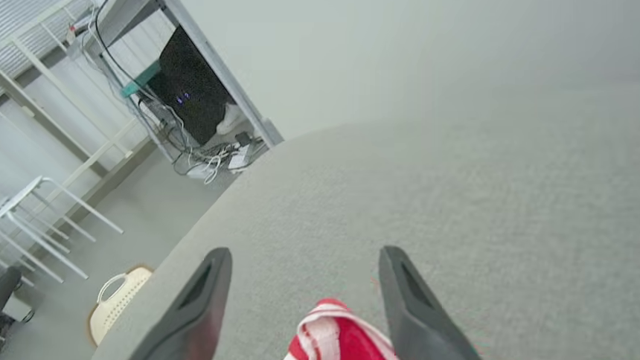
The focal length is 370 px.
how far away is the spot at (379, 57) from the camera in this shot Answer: roughly 80.1 centimetres
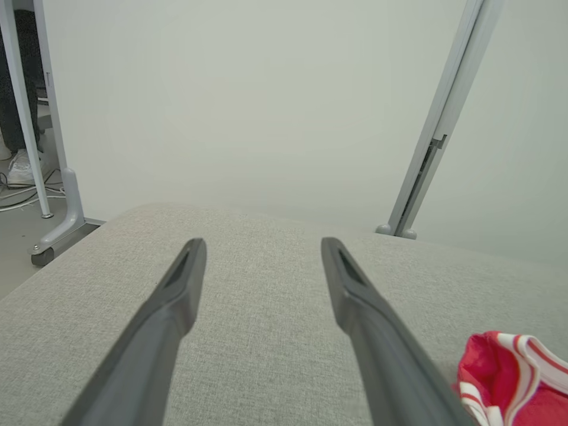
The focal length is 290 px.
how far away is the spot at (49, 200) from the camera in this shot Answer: roughly 119.3 centimetres
